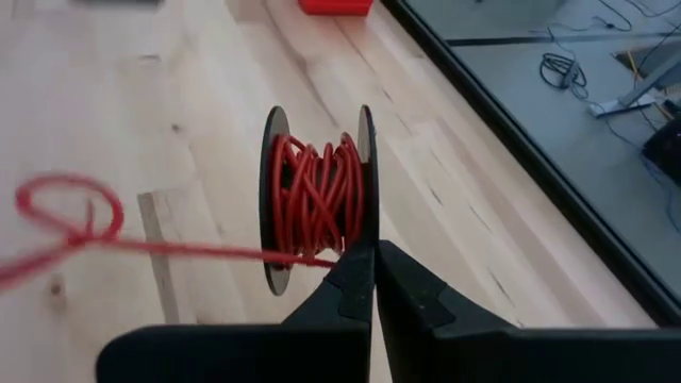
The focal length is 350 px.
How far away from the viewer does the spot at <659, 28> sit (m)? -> 3.171
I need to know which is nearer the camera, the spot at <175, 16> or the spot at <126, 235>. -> spot at <126, 235>
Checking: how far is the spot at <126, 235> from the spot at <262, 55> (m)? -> 0.231
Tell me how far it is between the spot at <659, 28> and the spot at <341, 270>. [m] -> 4.534
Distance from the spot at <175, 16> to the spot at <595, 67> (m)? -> 2.942
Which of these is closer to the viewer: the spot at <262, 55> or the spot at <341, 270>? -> spot at <341, 270>
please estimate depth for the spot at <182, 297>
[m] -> 0.214
